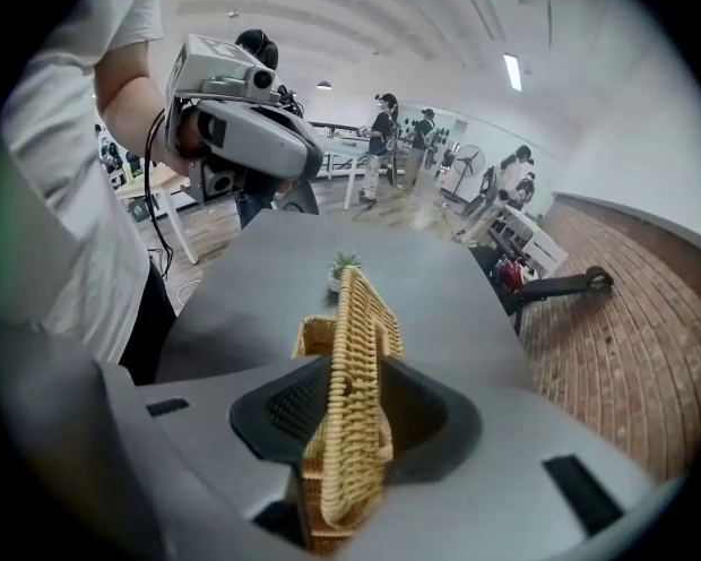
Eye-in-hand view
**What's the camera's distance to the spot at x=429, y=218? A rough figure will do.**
256 cm.

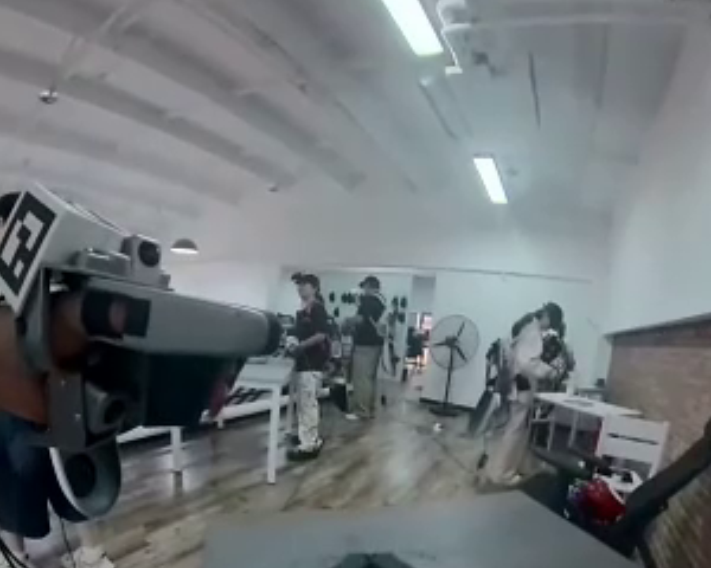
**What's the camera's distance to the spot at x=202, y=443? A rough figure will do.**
279 cm.

